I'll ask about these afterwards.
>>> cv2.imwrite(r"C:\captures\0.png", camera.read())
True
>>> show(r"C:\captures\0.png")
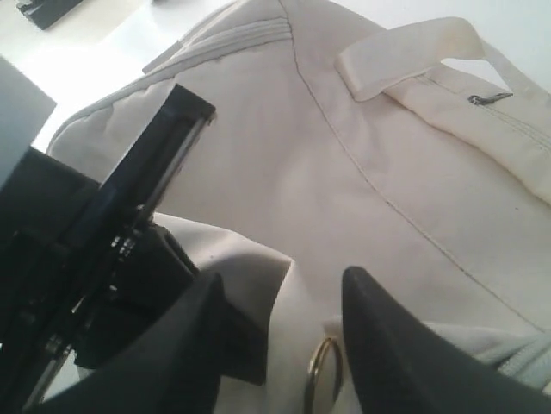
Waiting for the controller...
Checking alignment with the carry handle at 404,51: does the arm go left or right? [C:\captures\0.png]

Right

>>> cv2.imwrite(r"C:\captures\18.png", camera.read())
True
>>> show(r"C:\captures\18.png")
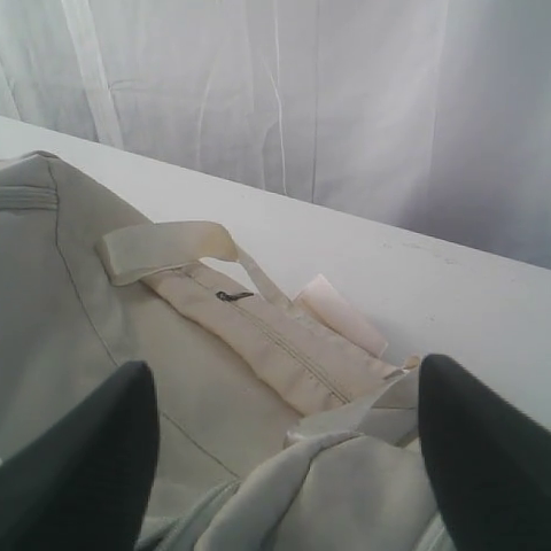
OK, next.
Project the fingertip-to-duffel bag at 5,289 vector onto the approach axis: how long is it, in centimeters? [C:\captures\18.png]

26.2 centimetres

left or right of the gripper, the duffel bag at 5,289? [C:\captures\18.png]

Left

